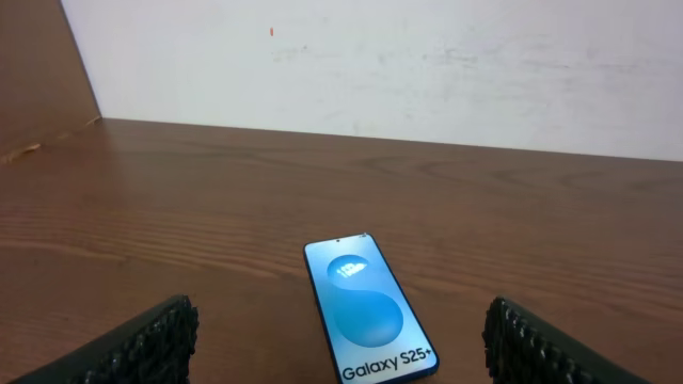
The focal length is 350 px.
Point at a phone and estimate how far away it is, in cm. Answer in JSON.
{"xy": [366, 309], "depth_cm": 28.8}
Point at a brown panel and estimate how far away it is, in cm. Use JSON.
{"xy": [44, 74], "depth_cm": 55.0}
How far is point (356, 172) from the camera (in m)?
0.508
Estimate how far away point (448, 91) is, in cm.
55.8
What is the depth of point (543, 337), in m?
0.071
